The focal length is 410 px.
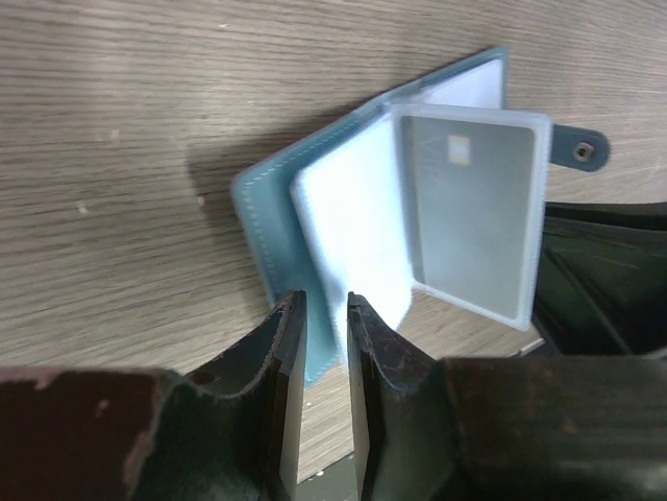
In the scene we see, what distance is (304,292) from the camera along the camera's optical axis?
0.475 ft

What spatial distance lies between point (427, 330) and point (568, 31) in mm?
191

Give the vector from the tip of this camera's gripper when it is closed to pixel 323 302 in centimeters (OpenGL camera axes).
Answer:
(-0.1, -0.1, -1.4)

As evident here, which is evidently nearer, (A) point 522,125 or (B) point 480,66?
(A) point 522,125

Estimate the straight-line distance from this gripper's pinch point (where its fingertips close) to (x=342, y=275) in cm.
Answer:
1.3

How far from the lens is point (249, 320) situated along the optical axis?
16.7cm

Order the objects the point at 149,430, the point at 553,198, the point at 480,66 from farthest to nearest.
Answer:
1. the point at 553,198
2. the point at 480,66
3. the point at 149,430

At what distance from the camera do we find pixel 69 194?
0.370 ft

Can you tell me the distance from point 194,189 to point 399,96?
0.090 metres

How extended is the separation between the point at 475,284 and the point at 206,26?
13.7cm

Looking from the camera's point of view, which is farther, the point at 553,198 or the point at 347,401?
the point at 553,198

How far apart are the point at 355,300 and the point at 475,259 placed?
62 mm

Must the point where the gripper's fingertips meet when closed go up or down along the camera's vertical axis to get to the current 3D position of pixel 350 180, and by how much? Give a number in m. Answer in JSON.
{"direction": "up", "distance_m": 0.044}

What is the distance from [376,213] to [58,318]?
0.369 ft

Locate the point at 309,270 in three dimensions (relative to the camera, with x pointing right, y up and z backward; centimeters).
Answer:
(-1.0, -0.7, -15.3)

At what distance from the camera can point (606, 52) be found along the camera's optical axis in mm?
263

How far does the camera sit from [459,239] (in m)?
0.167

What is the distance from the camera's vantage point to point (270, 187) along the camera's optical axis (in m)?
0.132

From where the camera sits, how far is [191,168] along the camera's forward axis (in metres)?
0.131

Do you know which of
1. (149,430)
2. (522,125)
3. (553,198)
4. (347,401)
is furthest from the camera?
(553,198)

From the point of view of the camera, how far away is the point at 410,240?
182 mm

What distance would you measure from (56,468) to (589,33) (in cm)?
31.2

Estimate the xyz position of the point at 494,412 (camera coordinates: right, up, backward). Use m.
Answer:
(0.012, -0.012, -0.032)

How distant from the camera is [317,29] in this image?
0.457ft

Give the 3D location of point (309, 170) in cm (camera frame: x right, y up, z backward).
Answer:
(-0.8, 2.6, -13.1)

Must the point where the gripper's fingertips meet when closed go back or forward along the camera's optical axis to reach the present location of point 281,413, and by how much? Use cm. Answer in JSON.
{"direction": "back", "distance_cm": 7.4}

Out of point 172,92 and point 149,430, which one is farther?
point 172,92
